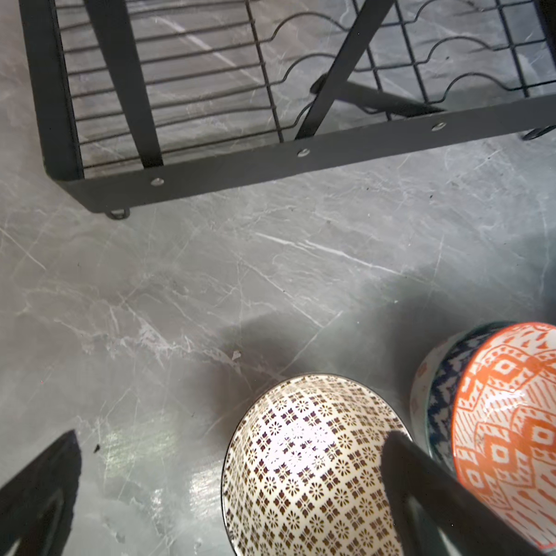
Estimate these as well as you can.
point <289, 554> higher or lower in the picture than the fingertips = Lower
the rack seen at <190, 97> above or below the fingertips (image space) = Above
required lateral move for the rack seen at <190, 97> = Left
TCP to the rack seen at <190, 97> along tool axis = 9 inches
